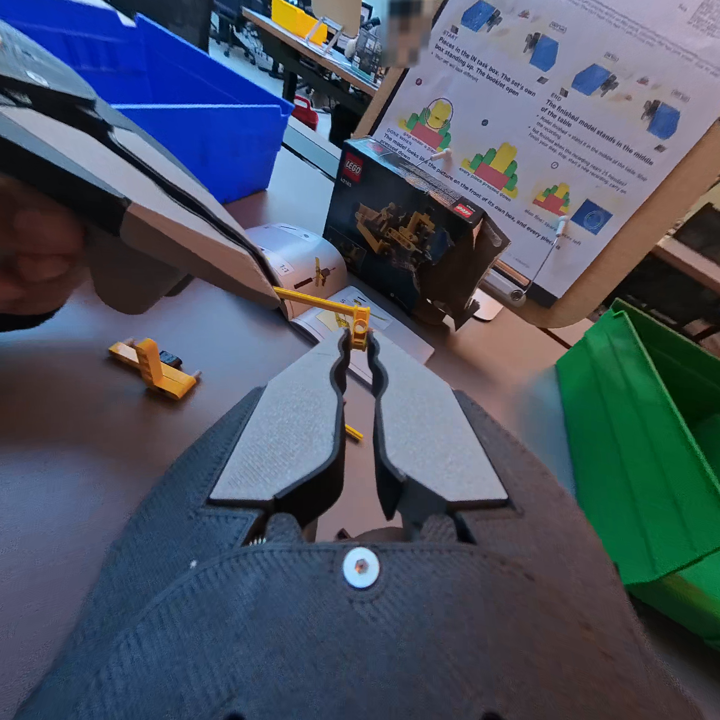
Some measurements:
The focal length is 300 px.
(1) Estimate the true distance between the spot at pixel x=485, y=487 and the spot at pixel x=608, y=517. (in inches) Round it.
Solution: 10 inches.
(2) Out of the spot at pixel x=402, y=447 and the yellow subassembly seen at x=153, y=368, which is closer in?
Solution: The spot at pixel x=402, y=447.
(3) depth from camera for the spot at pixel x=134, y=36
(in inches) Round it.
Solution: 14 inches.
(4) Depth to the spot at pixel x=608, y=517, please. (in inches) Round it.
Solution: 9 inches.
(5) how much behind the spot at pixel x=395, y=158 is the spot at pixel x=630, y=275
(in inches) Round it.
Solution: 51 inches.
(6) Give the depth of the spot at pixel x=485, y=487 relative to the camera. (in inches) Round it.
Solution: 3 inches.
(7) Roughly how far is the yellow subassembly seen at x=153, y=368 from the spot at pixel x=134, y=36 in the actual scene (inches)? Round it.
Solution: 18 inches.
